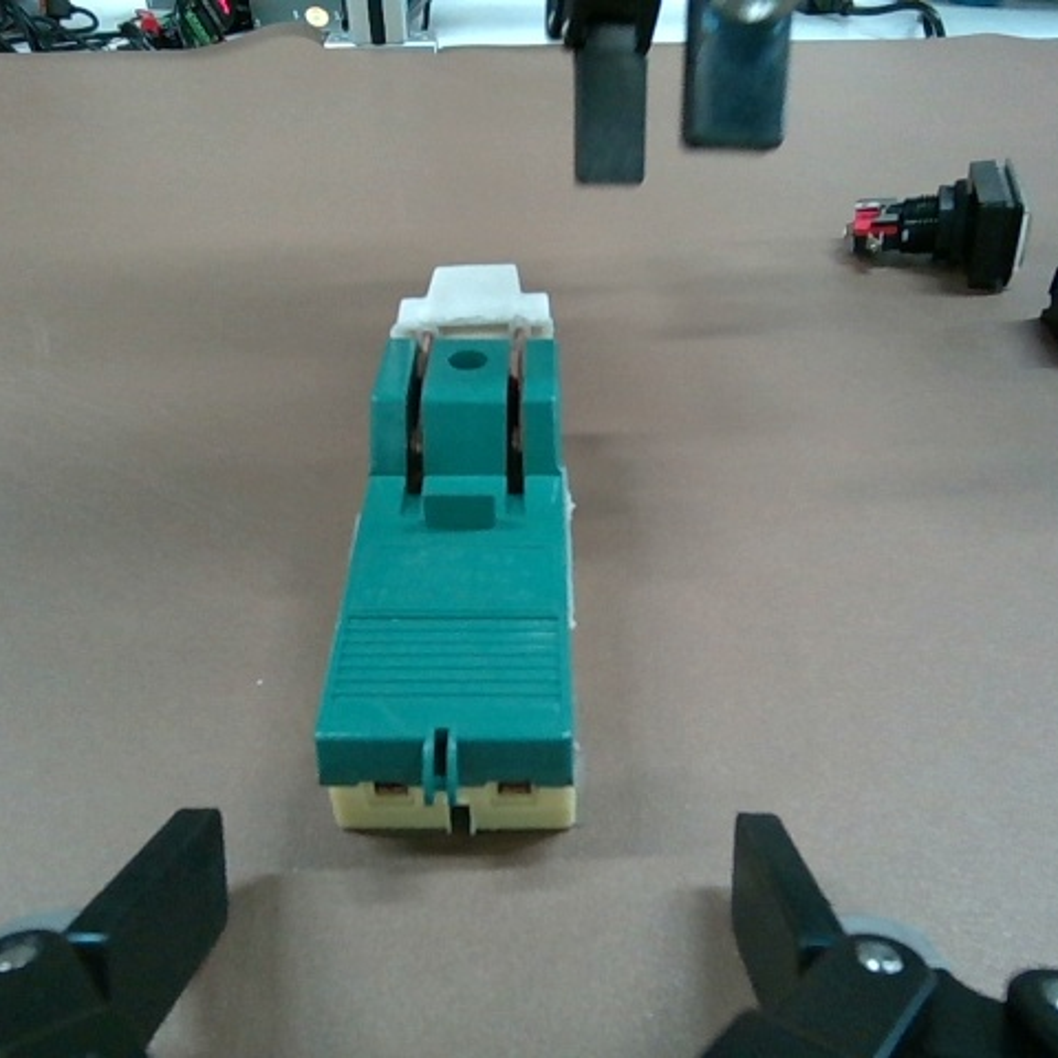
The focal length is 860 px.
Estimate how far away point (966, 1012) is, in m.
0.101
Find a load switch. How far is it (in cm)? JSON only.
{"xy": [457, 598], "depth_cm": 16.1}
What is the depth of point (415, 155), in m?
0.448
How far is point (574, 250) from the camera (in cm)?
35.6
